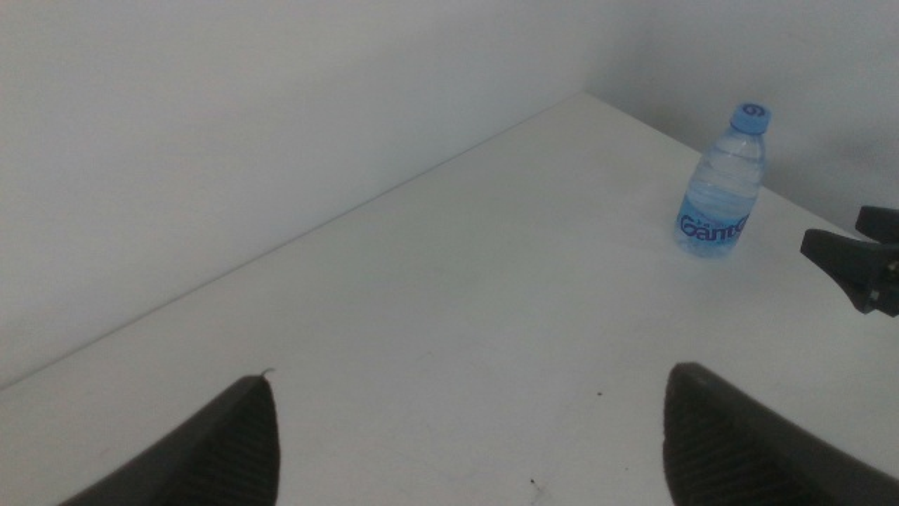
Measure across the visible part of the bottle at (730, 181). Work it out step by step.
Real size ~ 5.9 cm
Edge pixels: (697, 167), (757, 192)
Apparent size = sqrt((757 - 697)**2 + (192 - 167)**2) = 65 px
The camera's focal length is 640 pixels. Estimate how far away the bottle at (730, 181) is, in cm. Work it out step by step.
Depth = focal length * real size / apparent size = 640 * 5.9 / 65 = 58.1 cm
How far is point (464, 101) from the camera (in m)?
0.771
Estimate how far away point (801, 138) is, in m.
0.855
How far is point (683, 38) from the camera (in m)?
0.925
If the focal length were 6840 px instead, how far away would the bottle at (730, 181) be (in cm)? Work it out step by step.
Depth = focal length * real size / apparent size = 6840 * 5.9 / 65 = 620.9 cm
